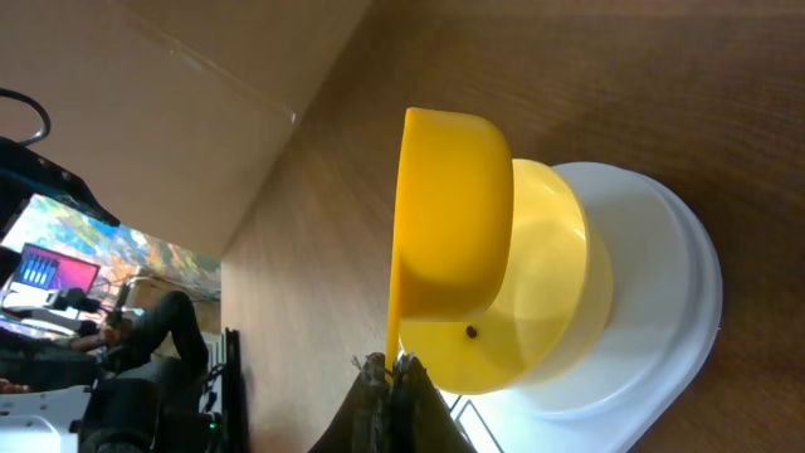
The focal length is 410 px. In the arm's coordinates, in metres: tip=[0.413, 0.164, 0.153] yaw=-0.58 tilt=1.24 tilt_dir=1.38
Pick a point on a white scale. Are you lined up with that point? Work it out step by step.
White scale: at (582, 413)
Going straight down, the gripper lands at: (666, 451)
Error right in the picture ~ -0.020 m
Error up in the picture ~ 0.013 m
Picture right, in the arm's axes = (cos(yaw), sin(yaw)) = (cos(-0.58), sin(-0.58)) = (0.836, -0.548)
Picture up, in the arm's axes = (-sin(yaw), cos(yaw)) = (0.548, 0.836)
Move = error right * picture right + error up * picture up = -0.020 * (0.836, -0.548) + 0.013 * (0.548, 0.836) = (-0.010, 0.022) m
New position = tip + move = (0.413, 0.164) + (-0.010, 0.022) = (0.403, 0.186) m
Distance to move = sqrt((-0.010)**2 + 0.022**2) = 0.024 m
Lined up (within 0.02 m)? 0.024 >= 0.02, so no
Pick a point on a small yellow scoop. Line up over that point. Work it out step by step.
Small yellow scoop: at (454, 178)
Going straight down, the gripper lands at: (666, 451)
Error right in the picture ~ 0.025 m (measured parallel to the ground, though from here the point appears left of the landing spot)
Error up in the picture ~ 0.042 m
Picture right, in the arm's axes = (cos(yaw), sin(yaw)) = (cos(-0.58), sin(-0.58)) = (0.836, -0.548)
Picture up, in the arm's axes = (-sin(yaw), cos(yaw)) = (0.548, 0.836)
Move = error right * picture right + error up * picture up = 0.025 * (0.836, -0.548) + 0.042 * (0.548, 0.836) = (0.044, 0.021) m
New position = tip + move = (0.413, 0.164) + (0.044, 0.021) = (0.457, 0.185) m
Distance to move = sqrt(0.044**2 + 0.021**2) = 0.049 m
Already lined up (within 0.02 m)? 0.049 >= 0.02, so no
